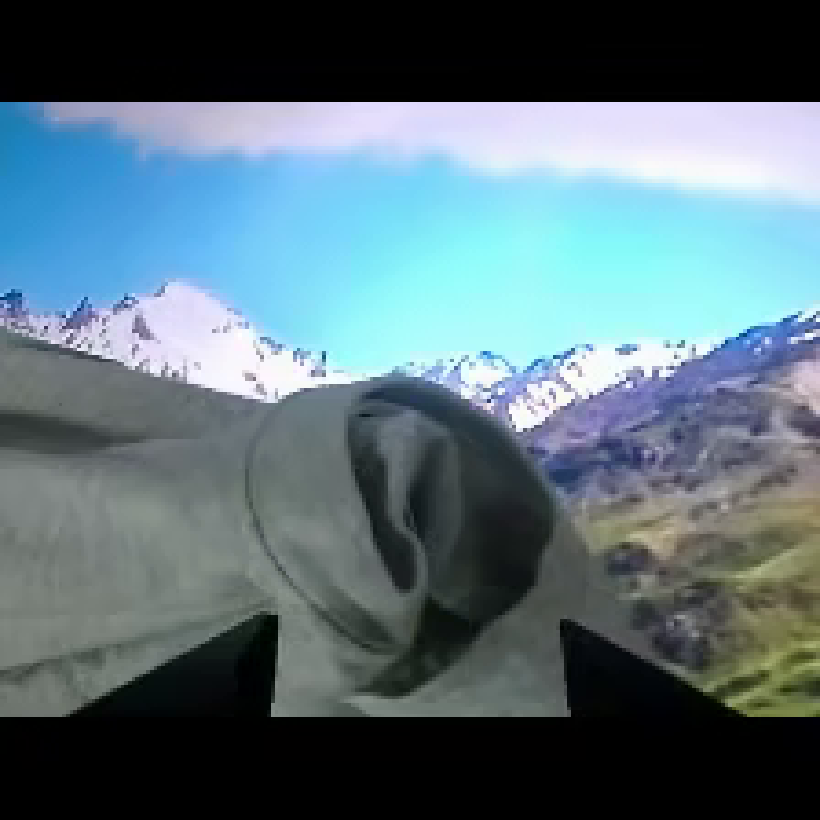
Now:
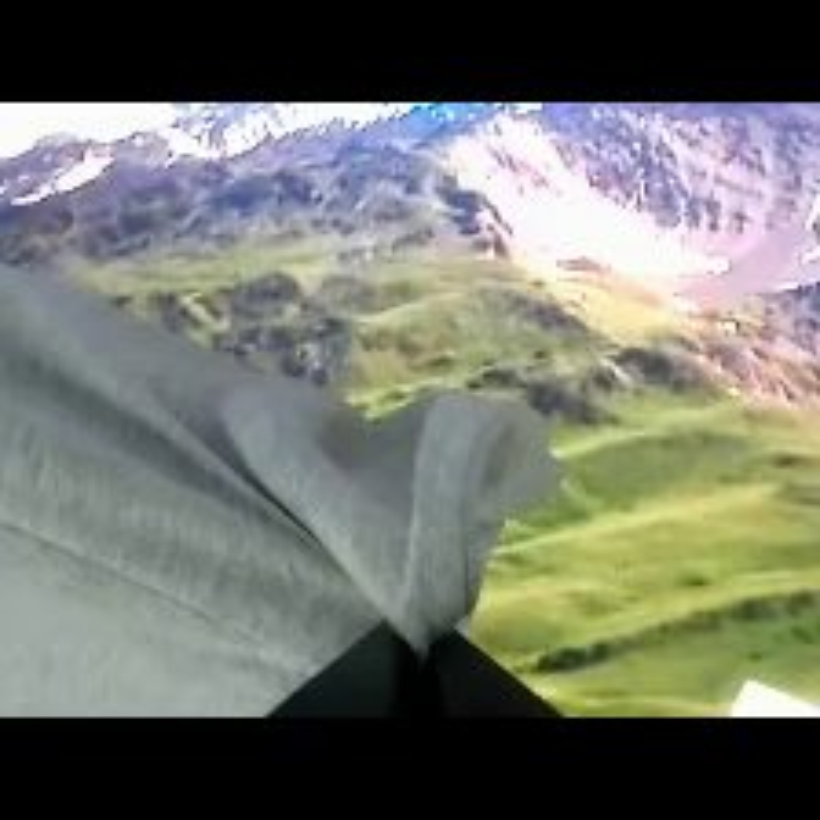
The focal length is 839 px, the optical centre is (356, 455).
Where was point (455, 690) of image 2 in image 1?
on the gripper
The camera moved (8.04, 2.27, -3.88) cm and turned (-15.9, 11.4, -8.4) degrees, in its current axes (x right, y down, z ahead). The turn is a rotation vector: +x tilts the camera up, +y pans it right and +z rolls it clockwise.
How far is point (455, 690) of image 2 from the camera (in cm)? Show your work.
Same point in image 1: it moves with the camera, so can't triangulate
Depth ≈ 12.5 cm
